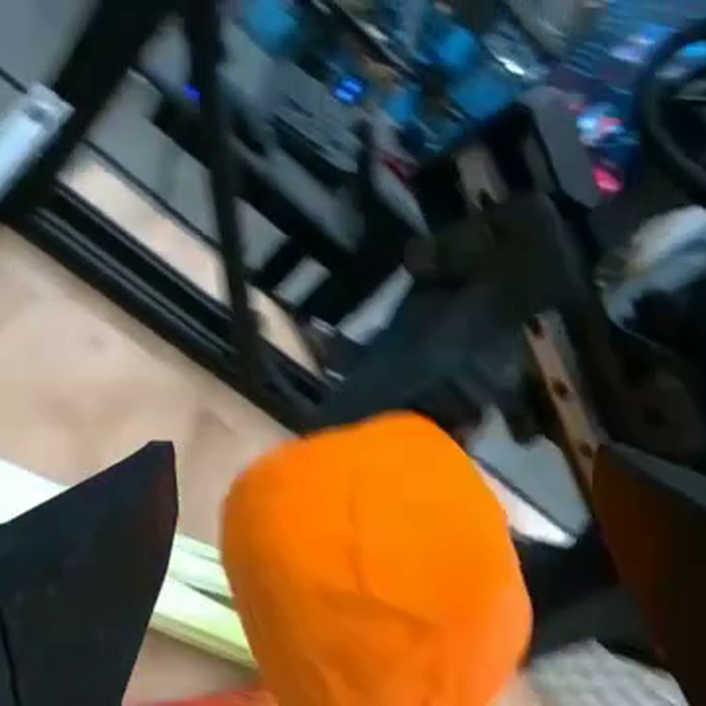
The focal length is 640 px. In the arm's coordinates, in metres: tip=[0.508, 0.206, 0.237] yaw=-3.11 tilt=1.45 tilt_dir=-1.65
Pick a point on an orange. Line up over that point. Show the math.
Orange: at (381, 559)
Spot straight below the gripper: (294, 553)
Gap right in the picture ≈ 0.013 m
Gap up in the picture ≈ 0.001 m
Picture right, in the arm's axes = (cos(yaw), sin(yaw)) = (cos(-3.11), sin(-3.11)) = (-1.000, -0.032)
Picture up, in the arm's axes = (-sin(yaw), cos(yaw)) = (0.032, -1.000)
Move = gap right × picture right + gap up × picture up = 0.013 × (-1.000, -0.032) + 0.001 × (0.032, -1.000) = (-0.013, -0.001) m
Goal = tip + move = (0.508, 0.206) + (-0.013, -0.001) = (0.495, 0.205) m
Distance to move = √((-0.013)² + (-0.001)²) = 0.013 m
Already lined up (within 0.02 m)? 0.013 < 0.02, so yes
